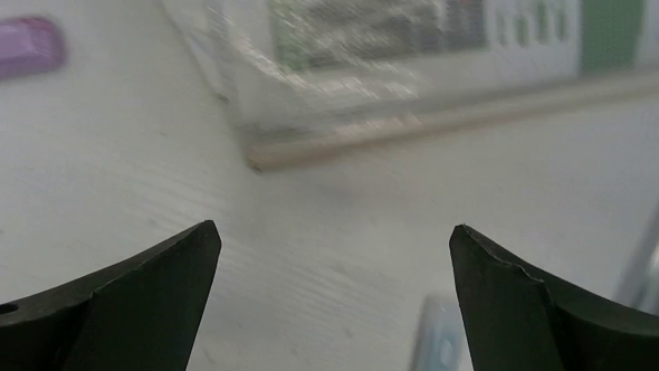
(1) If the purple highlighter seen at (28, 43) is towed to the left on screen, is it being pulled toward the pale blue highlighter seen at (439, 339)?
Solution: No
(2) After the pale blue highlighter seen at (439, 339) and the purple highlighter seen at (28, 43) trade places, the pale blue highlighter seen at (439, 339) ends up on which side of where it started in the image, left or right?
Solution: Left
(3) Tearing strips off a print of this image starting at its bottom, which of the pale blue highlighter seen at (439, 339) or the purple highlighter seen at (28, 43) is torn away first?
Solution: The pale blue highlighter
